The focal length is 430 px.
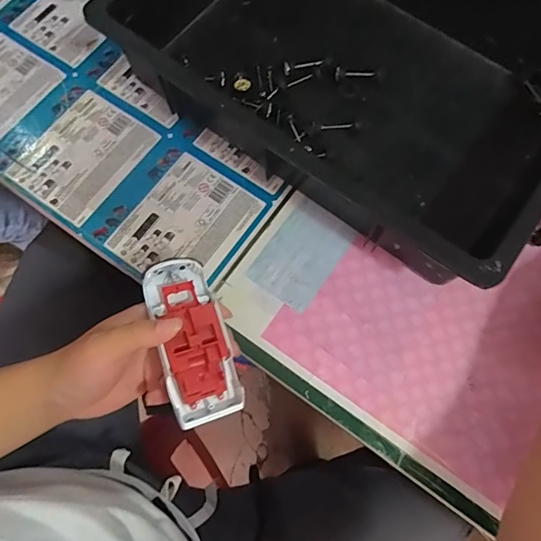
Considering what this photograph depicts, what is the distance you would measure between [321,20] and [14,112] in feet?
1.196

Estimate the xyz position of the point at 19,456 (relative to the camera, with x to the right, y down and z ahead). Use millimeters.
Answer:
(-258, 191, 442)

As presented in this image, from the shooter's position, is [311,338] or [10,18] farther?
[10,18]

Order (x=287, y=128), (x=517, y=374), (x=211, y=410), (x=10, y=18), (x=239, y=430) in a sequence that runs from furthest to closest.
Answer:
(x=239, y=430) → (x=10, y=18) → (x=287, y=128) → (x=517, y=374) → (x=211, y=410)

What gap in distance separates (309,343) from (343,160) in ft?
0.630

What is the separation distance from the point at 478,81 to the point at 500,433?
37.6 cm

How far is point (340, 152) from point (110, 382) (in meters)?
0.310

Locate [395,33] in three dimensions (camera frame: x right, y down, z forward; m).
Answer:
(0.147, -0.278, 0.504)

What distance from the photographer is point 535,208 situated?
1.131ft

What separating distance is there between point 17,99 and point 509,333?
0.571 metres

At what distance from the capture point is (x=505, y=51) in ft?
1.588

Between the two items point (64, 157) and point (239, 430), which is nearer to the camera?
point (64, 157)

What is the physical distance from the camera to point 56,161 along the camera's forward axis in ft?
1.499

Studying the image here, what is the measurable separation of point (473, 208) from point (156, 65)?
13.30 inches

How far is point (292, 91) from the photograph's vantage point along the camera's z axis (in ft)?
1.527

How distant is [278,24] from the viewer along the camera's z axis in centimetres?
51.2

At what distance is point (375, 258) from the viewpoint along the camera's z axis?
43.5cm

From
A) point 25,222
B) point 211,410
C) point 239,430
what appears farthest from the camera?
point 239,430

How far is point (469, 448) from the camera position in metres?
0.375

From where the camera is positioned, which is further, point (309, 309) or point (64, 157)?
point (64, 157)

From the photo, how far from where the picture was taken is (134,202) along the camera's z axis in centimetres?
44.9

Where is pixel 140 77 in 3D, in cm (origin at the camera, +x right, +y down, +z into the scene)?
(-14.9, -22.1, 49.3)

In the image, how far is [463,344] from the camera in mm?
406
